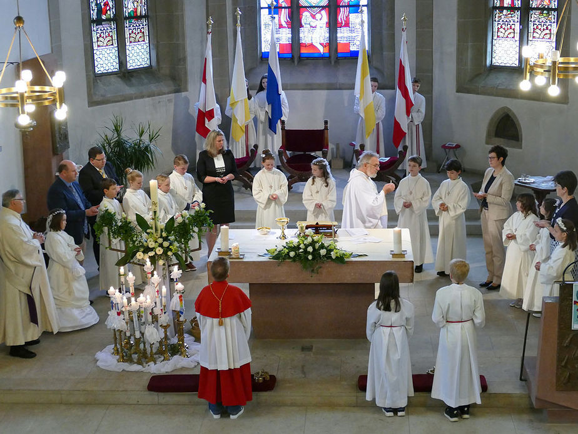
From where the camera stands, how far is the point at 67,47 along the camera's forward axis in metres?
12.5

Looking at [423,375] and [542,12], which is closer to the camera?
[423,375]

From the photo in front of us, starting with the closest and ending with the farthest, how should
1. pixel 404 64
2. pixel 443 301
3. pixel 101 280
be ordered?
pixel 443 301
pixel 101 280
pixel 404 64

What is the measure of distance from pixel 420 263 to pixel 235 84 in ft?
17.0

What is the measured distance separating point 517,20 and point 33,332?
10.2 metres

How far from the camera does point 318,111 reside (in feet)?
51.7

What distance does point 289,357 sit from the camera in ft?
25.9

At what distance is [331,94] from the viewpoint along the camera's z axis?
51.3 ft

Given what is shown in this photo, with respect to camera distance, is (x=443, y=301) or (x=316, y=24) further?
(x=316, y=24)

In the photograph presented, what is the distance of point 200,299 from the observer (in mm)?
6820

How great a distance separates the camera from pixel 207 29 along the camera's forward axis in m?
15.0

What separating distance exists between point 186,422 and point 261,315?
1.64m

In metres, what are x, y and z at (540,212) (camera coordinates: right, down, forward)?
(2.79, -0.05, 8.90)

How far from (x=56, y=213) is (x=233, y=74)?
6.73 metres

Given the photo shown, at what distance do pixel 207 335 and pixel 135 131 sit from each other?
786 centimetres

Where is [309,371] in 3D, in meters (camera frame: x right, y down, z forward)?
(0.19, 1.46, 7.61)

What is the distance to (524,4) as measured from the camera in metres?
14.1

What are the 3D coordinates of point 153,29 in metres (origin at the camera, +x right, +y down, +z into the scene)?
(-2.49, -3.44, 14.77)

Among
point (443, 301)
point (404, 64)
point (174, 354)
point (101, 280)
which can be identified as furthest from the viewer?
point (404, 64)

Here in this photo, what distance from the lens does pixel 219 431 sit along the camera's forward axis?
6828 mm

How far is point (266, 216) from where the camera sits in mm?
10594

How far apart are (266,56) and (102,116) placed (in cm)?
403
